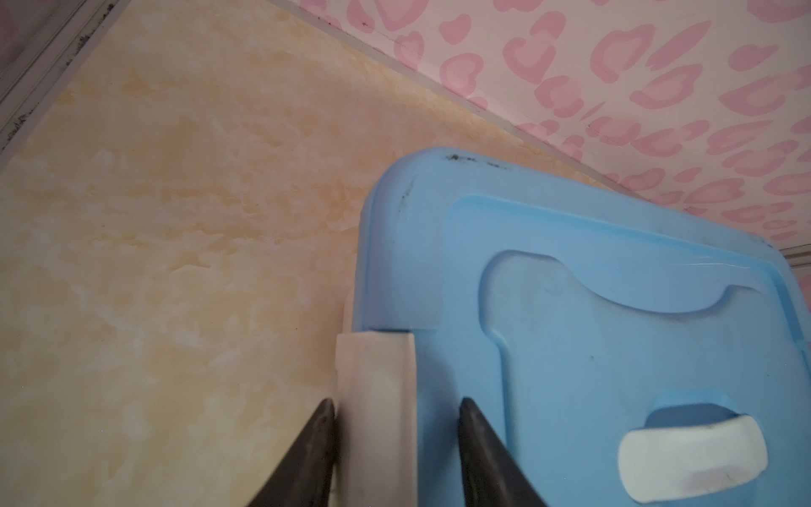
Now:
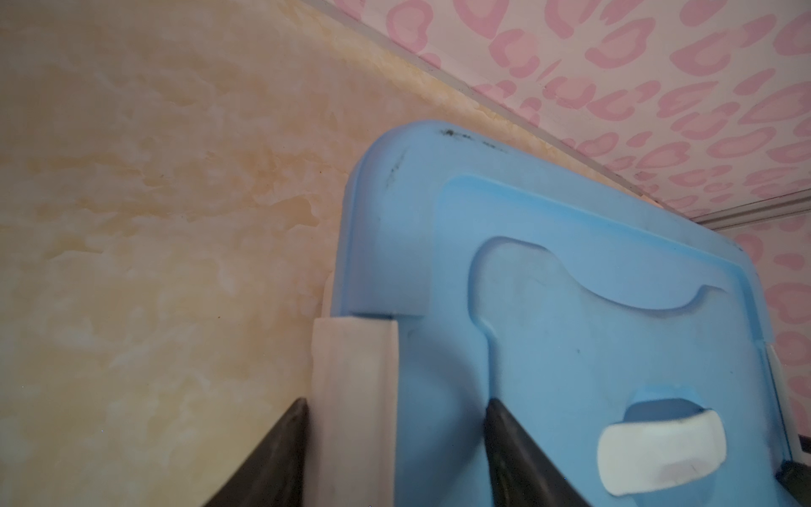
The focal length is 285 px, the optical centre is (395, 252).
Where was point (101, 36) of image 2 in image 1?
[218, 92]
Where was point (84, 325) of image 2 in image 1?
[193, 328]
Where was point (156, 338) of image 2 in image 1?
[247, 344]
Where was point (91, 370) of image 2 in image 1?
[197, 367]
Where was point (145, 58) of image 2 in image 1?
[248, 108]
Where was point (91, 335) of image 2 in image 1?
[198, 337]
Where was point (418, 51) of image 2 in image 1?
[467, 95]
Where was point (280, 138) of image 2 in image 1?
[350, 173]
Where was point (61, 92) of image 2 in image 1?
[188, 137]
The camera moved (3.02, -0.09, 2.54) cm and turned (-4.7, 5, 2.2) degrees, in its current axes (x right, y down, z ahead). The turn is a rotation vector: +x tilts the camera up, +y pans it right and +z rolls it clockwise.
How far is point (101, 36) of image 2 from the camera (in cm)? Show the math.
Same point in image 1: (218, 92)
Lens distortion: small, but non-square pixels can throw off triangulation
Depth by eye ≈ 22.1 cm
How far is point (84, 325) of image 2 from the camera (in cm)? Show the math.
Same point in image 1: (193, 328)
Lens distortion: small
Without the rotation = (193, 328) rotated by (4.7, -5, -2.2) degrees = (161, 316)
Disparity in x = 161 - 84 = 77 px
Pixels from centre = 161 - 395 = -234 px
Depth = (focal length × move right - pixels from centre × move ahead) / disparity = (285 × 3.02 - (-234) × 2.54) / 77 = (860.7 - (-594.36)) / 77 = 1455.06 / 77 = 18.9 cm
